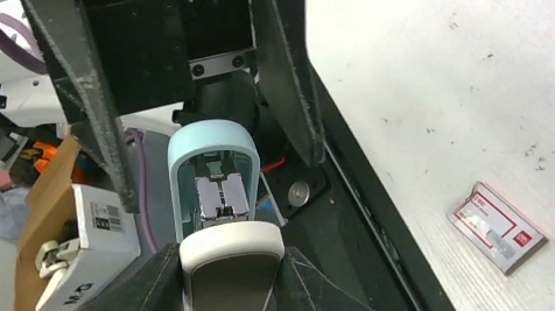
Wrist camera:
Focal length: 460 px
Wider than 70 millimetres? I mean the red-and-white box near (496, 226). no
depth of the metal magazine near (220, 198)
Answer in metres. The camera is 0.139 metres from the metal magazine near (220, 198).
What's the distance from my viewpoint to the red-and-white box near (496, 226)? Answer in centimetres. About 35.5 centimetres.
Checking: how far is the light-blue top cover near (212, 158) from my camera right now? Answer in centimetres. I'd say 14.5 centimetres.
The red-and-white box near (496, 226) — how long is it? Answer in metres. I'd say 0.064 metres.
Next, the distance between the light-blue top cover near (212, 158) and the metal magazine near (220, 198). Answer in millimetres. Just about 14 millimetres.
